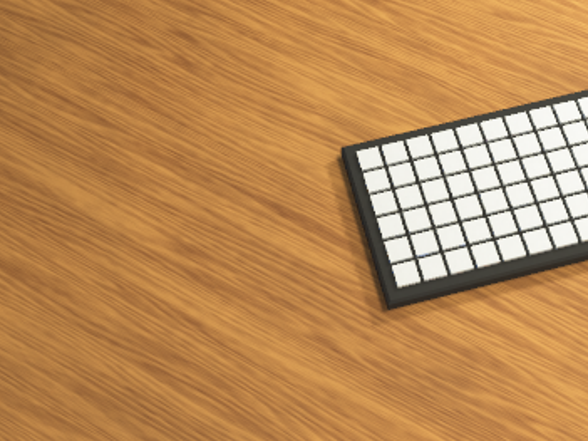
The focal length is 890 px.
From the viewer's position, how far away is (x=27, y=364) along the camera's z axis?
61.4 cm

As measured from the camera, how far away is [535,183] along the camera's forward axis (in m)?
0.631

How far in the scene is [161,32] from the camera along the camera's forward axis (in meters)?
0.738

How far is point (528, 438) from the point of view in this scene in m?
0.565

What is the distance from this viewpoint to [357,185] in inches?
25.37

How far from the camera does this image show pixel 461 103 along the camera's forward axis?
0.687 metres

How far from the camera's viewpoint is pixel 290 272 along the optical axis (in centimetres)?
63.2

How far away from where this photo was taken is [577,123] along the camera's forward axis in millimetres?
652

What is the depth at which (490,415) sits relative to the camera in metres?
0.574
